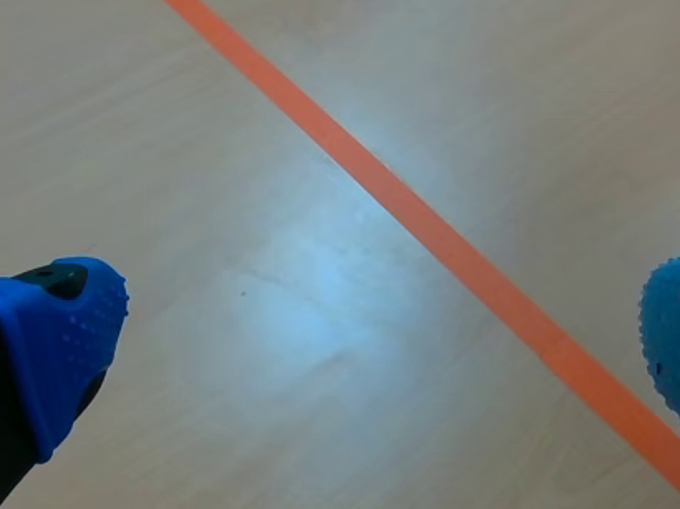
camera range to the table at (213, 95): 39.3 centimetres
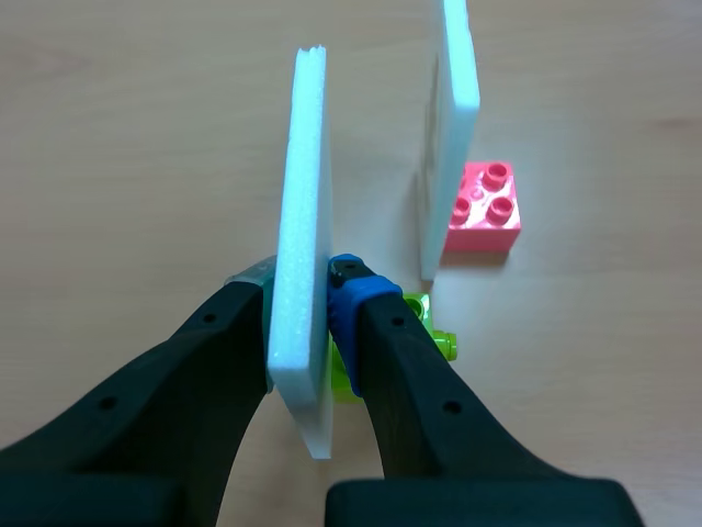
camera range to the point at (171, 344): 7.7 centimetres
